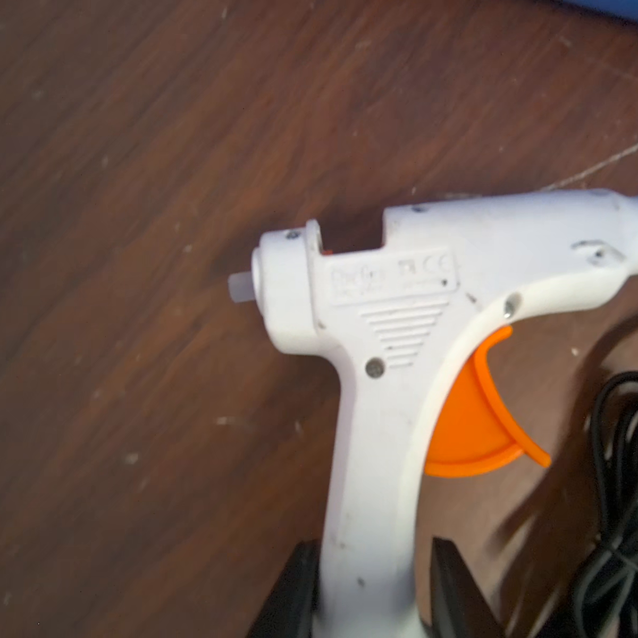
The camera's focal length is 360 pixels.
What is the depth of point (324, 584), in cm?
7.2
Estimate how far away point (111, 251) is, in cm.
10.8
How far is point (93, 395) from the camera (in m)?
0.105
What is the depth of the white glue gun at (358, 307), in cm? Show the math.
Physical size ≈ 7.9 cm
Edge pixels: (262, 235), (517, 425)
Size in the image = √((517 - 262)² + (425 - 235)²) = 318 px
Depth = focal length · physical size / size in the image = 360 · 7.9 / 318 = 8.9 cm
